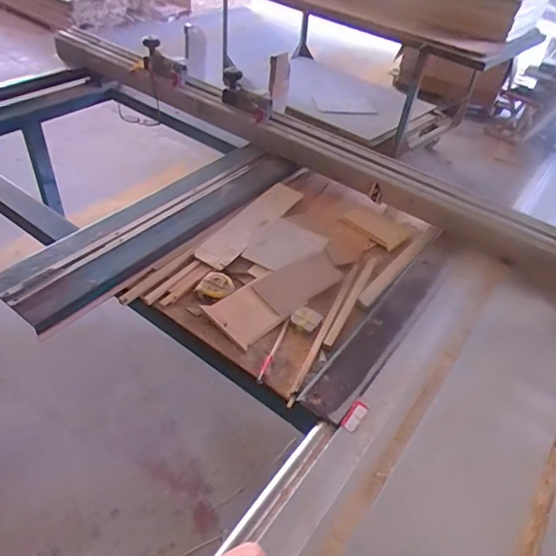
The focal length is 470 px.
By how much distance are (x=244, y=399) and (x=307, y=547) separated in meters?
1.101

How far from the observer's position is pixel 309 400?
0.623 meters

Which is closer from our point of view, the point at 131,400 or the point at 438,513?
the point at 438,513

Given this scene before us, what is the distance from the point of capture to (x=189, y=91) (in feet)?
4.624

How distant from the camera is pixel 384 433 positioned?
59.9cm

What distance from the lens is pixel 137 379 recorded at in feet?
5.239

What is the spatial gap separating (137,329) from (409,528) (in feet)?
4.050

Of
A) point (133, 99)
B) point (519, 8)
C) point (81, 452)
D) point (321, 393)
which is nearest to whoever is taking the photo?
point (321, 393)

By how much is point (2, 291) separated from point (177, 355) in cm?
86.4

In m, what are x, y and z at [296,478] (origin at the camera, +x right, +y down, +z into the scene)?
(0.021, 0.235, 0.550)

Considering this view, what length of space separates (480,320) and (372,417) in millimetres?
269

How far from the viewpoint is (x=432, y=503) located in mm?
537

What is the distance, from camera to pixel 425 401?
0.636 m

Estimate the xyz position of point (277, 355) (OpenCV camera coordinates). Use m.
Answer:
(0.000, 0.117, 0.709)

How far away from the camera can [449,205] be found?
37.15 inches

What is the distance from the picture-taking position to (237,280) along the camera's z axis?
847 mm

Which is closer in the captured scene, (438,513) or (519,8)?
(438,513)

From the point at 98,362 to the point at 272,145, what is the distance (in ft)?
3.313

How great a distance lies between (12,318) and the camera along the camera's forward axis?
5.511 feet

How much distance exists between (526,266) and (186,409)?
1.138m

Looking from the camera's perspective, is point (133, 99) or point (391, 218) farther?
point (133, 99)

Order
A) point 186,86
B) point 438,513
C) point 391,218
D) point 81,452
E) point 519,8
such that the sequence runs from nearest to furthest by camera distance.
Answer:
point 438,513, point 391,218, point 186,86, point 81,452, point 519,8

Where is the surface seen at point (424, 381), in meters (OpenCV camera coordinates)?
(0.206, 0.146, 0.660)
